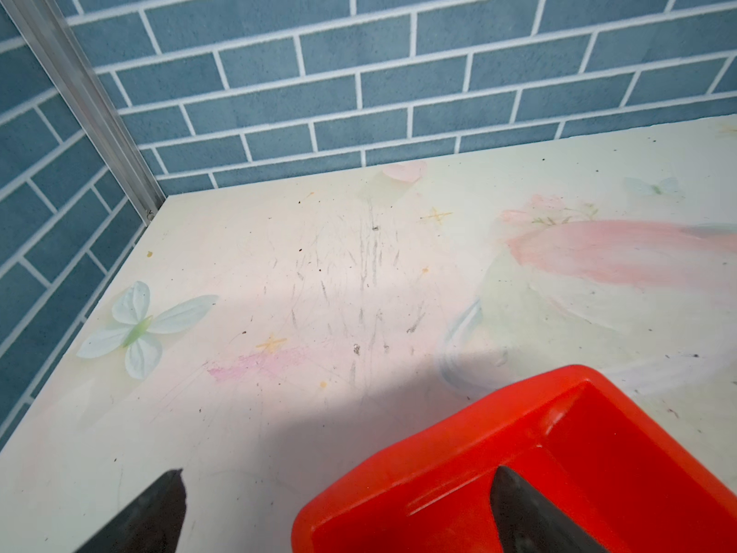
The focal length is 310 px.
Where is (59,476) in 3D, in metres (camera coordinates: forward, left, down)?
(0.166, 0.193, 0.116)

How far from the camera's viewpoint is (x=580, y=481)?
0.150m

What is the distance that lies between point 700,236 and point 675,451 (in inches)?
9.12

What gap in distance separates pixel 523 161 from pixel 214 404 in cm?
38.1

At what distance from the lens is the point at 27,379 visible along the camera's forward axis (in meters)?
0.241

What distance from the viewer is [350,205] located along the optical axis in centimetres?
34.3

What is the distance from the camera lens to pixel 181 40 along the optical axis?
0.329 metres

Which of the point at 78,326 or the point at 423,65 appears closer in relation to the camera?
the point at 78,326

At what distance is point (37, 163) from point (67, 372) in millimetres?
206

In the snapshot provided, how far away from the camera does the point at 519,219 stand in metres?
0.301

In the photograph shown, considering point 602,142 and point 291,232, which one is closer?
point 291,232

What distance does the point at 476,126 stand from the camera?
0.414 m

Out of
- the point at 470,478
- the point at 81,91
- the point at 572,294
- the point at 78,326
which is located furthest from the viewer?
the point at 81,91

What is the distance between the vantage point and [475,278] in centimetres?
25.5

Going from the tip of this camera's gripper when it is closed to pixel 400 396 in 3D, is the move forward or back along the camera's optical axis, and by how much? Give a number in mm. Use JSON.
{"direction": "forward", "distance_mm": 101}

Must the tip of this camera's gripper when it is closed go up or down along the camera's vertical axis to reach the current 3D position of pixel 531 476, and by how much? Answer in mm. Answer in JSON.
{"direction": "down", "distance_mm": 36}

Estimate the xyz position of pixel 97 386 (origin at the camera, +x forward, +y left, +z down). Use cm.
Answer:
(20.9, 20.5, 7.7)

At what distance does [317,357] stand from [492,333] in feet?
0.397

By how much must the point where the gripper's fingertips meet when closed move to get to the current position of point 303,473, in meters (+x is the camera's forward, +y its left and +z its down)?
(0.072, 0.025, 0.045)

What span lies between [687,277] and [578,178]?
13.3 cm

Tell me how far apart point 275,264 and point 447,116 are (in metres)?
0.278

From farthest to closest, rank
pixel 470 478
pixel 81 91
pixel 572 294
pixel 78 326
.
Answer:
pixel 81 91 → pixel 78 326 → pixel 572 294 → pixel 470 478

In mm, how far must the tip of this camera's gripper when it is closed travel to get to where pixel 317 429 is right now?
95

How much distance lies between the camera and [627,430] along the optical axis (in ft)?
0.405

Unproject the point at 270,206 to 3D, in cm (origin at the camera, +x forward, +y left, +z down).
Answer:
(35.8, 11.8, -7.6)

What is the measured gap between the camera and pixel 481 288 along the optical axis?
0.810ft
